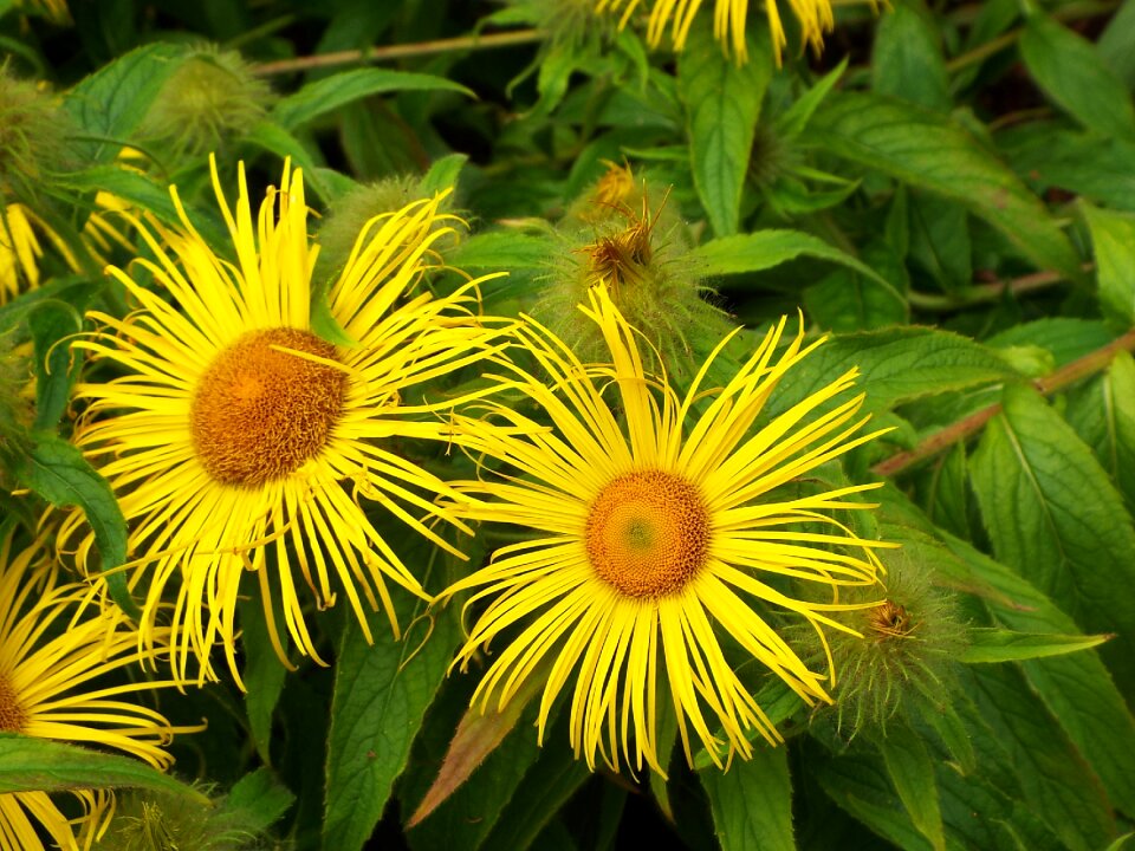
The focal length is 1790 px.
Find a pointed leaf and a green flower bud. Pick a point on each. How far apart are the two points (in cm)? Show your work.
Pointed leaf: pixel (1022, 645), depth ≈ 23.0 cm
Green flower bud: pixel (630, 277), depth ≈ 24.0 cm
Offset in the image plane ≈ 7.0 cm
Depth offset = 24.0 - 23.0 = 1.0 cm
Total distance = sqrt(offset in the image plane^2 + depth offset^2) = sqrt(7.0^2 + 1.0^2) = 7.1 cm
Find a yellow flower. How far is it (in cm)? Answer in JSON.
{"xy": [271, 417], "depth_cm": 25.4}
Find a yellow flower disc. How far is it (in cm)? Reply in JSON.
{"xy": [266, 405], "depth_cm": 25.5}
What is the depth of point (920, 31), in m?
0.358
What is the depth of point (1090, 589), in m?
0.287
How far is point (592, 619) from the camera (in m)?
0.244
